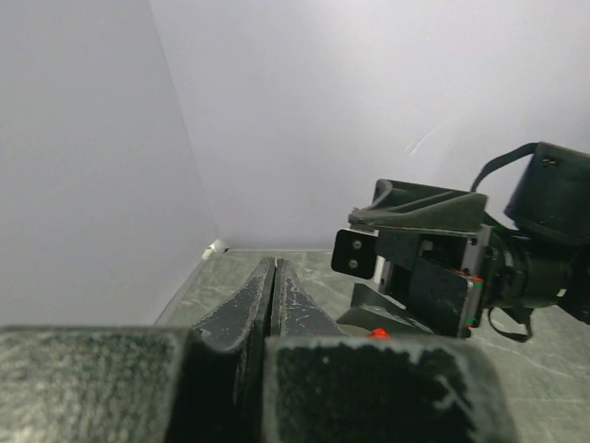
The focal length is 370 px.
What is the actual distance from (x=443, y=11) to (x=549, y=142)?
29.5 cm

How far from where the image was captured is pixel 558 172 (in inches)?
9.66

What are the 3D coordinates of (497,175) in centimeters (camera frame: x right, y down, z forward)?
(38.1, -8.7, 69.6)

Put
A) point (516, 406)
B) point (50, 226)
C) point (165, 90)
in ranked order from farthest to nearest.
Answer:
point (165, 90), point (50, 226), point (516, 406)

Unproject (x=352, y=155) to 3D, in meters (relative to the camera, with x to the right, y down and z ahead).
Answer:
(0.114, -0.130, 0.733)

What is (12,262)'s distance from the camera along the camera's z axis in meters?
0.435

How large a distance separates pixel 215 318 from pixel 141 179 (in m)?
0.630

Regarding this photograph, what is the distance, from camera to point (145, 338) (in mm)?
35

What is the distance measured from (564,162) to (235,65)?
59.0cm

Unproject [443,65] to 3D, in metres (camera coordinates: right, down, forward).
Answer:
(0.249, -0.262, 0.620)

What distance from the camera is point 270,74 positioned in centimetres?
68.6

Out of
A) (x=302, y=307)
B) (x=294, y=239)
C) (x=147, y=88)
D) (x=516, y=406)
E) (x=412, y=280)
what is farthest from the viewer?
(x=294, y=239)

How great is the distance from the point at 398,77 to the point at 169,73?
43.4cm

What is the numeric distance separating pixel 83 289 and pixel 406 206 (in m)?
0.507

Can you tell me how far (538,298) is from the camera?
266 millimetres

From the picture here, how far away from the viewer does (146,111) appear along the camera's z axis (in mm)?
662

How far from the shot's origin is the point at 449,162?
70.1 centimetres

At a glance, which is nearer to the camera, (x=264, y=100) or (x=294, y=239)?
(x=264, y=100)

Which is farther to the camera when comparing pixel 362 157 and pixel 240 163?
pixel 240 163

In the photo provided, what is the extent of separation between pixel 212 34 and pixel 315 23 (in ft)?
0.623

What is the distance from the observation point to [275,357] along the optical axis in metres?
0.035

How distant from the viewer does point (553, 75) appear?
595mm

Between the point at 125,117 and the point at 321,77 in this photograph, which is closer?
the point at 125,117
